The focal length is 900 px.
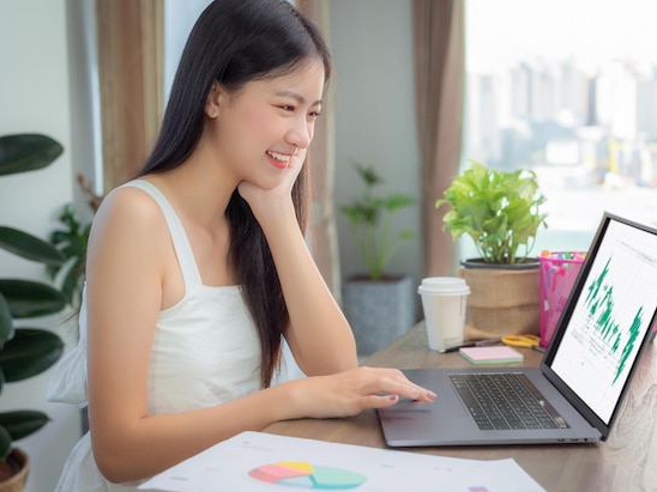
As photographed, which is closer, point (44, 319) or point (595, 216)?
point (44, 319)

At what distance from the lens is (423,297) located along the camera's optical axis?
1815 millimetres

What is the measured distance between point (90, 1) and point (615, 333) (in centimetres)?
326

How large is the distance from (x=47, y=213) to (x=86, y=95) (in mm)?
960

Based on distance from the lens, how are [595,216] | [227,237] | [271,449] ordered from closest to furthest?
1. [271,449]
2. [227,237]
3. [595,216]

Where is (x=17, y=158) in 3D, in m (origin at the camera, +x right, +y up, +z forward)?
(-0.97, 0.27, 2.79)

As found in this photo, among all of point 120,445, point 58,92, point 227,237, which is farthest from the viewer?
point 58,92

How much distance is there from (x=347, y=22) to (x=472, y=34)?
79 cm

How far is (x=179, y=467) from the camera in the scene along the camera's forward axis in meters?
0.99

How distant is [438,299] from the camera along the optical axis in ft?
5.84

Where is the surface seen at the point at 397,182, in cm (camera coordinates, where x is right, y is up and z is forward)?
(43, 40, 560)

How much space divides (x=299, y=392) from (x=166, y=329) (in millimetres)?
295

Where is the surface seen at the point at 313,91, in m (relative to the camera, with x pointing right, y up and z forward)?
(-0.03, 0.26, 1.51)

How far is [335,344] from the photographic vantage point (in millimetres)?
1589

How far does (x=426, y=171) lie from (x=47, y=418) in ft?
10.1

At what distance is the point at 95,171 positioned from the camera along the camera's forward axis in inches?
158

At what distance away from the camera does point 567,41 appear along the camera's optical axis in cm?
519

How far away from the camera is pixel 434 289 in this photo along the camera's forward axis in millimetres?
1791

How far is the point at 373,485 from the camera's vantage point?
97 centimetres

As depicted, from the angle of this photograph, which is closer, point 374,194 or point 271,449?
point 271,449

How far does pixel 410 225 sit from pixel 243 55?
13.7ft

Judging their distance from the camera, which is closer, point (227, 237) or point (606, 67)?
point (227, 237)

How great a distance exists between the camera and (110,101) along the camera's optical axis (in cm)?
373
